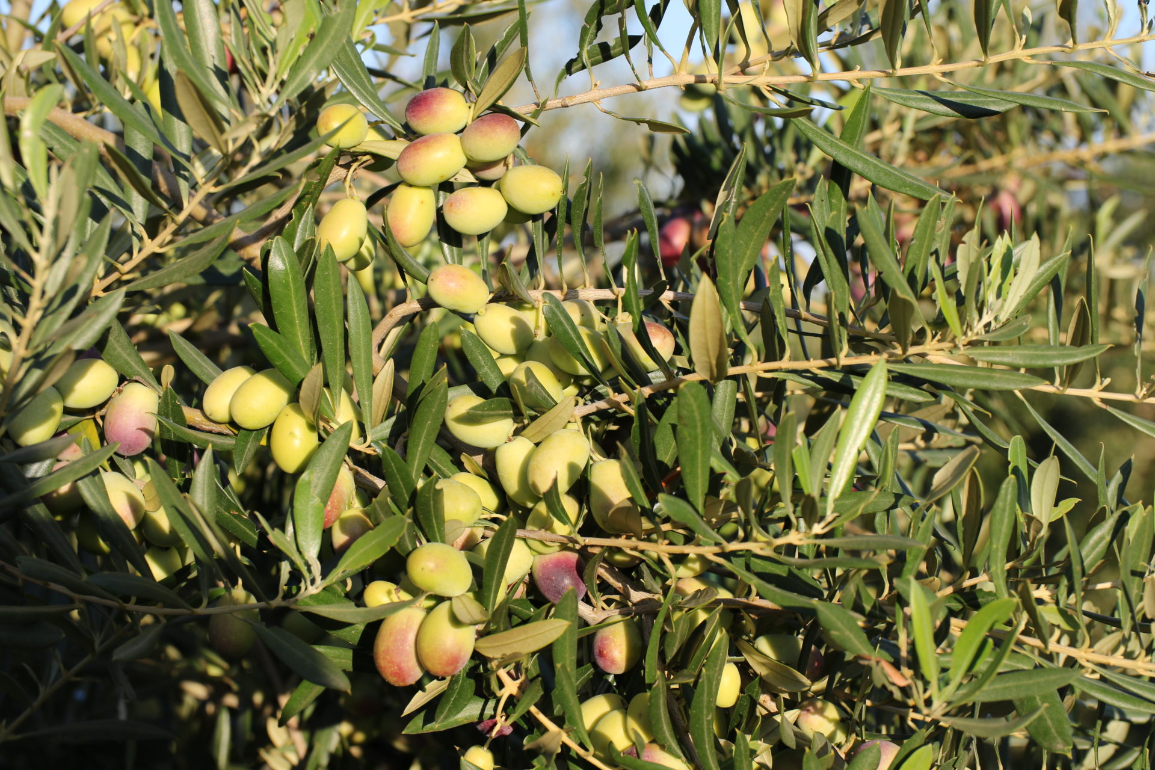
**Question:** What's the overall length of the cluster of olives located at (432,169)? Report lengths in mm.
**Answer:** I'd say 80mm.

**Question:** What is the length of the red-blushed olive located at (399,646) at its widest or tallest, whichever is longer? Report lengths in mm.
**Answer:** Looks like 23mm.

